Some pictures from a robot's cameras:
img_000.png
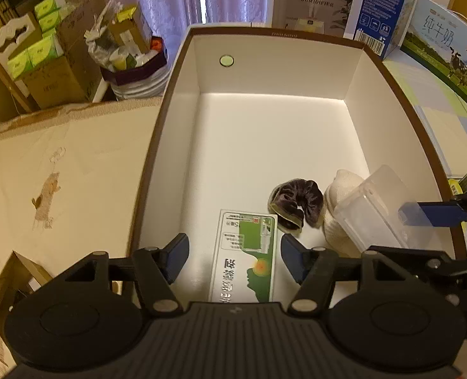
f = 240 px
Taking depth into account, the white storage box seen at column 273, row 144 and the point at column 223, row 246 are 16 cm apart.
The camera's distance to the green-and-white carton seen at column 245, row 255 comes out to 21 cm.
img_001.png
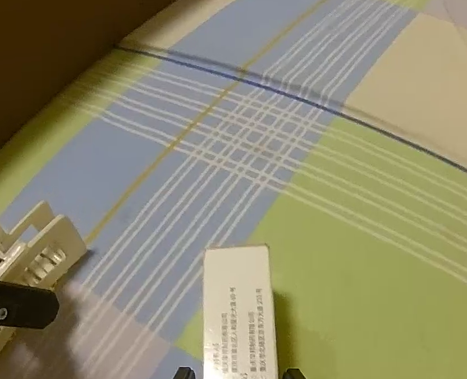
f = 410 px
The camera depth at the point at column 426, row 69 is 28 cm.
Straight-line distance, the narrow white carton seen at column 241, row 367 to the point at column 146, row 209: 13 cm.
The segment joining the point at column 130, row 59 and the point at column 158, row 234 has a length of 17 cm.
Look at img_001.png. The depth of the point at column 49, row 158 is 26 cm.
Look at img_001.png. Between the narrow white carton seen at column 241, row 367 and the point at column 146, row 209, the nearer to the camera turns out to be the narrow white carton seen at column 241, row 367.
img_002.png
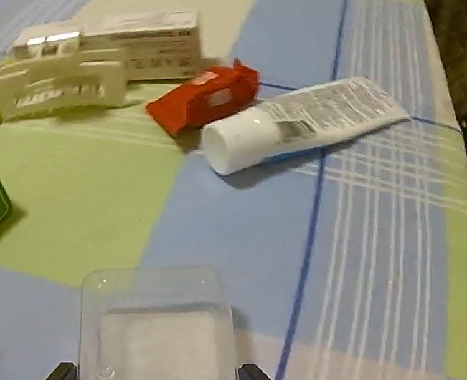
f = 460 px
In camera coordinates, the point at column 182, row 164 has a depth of 26 cm.
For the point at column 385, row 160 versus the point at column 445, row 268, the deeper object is the point at column 385, row 160.
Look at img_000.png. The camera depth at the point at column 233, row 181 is 28 cm.
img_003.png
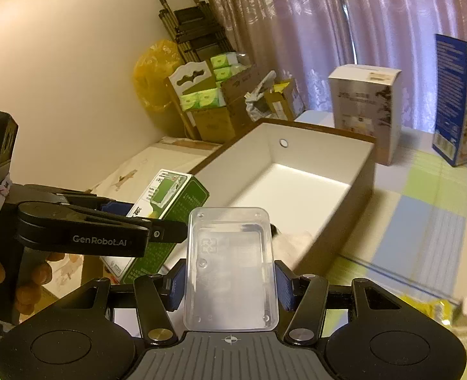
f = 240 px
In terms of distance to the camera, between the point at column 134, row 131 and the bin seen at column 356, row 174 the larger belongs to the point at column 134, row 131.
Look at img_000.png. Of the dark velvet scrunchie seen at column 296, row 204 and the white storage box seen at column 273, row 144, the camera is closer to the dark velvet scrunchie.
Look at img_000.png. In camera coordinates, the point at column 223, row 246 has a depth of 21 cm.
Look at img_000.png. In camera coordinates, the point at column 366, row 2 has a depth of 34 cm.
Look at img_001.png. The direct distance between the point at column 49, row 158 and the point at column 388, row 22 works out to 29 cm.
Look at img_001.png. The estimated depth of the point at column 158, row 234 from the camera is 22 cm.
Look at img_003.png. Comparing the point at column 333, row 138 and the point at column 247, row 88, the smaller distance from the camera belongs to the point at column 333, row 138.
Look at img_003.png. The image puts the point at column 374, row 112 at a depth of 39 cm.
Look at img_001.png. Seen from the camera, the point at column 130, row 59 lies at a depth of 32 cm.
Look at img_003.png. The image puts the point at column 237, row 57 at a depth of 135 cm.
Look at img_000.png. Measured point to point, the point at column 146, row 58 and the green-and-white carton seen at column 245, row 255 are 90 cm apart.
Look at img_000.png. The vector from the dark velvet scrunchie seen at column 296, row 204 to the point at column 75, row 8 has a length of 112 cm.
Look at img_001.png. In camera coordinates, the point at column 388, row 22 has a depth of 33 cm.
